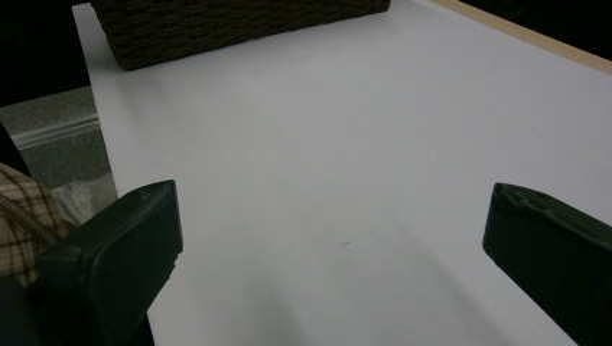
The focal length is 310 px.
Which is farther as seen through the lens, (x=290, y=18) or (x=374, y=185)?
(x=290, y=18)

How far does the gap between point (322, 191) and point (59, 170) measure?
113.8 centimetres

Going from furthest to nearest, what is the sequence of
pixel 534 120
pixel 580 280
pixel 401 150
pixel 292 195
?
pixel 534 120 → pixel 401 150 → pixel 292 195 → pixel 580 280

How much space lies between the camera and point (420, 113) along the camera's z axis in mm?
296

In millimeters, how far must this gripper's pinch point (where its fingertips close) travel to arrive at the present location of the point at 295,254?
96

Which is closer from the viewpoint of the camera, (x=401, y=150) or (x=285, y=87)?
(x=401, y=150)

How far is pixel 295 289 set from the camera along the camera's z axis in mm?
181

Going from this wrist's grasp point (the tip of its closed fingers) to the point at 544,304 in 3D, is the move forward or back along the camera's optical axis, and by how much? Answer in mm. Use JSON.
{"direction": "back", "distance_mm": 41}

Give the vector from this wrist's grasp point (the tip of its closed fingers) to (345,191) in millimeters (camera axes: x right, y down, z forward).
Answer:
(21, 7, 118)

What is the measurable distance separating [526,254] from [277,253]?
0.144 metres

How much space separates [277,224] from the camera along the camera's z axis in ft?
0.692

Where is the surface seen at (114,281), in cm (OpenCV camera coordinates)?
(-3.7, 2.1, 6.1)

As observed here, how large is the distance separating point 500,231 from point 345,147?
18.5 cm

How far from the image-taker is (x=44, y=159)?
1056 mm

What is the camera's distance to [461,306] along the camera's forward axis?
17.5 cm

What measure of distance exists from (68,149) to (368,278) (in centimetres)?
125.7

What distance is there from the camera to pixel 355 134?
0.897ft

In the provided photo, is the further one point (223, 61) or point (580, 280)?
point (223, 61)

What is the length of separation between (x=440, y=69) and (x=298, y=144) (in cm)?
20.4

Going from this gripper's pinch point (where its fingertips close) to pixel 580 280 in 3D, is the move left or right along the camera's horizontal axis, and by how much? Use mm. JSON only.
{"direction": "right", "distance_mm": 47}

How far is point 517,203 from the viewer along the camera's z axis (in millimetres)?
75

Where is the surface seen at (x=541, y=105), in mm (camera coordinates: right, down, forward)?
(233, -66, 306)

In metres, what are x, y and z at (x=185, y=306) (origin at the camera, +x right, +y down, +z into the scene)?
(-0.067, 0.074, 0.173)

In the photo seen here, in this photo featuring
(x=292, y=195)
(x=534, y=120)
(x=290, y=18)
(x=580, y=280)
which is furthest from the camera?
(x=290, y=18)

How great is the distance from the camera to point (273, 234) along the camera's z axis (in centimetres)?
20.5

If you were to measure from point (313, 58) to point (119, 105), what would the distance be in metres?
0.211

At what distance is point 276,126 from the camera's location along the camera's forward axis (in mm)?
280
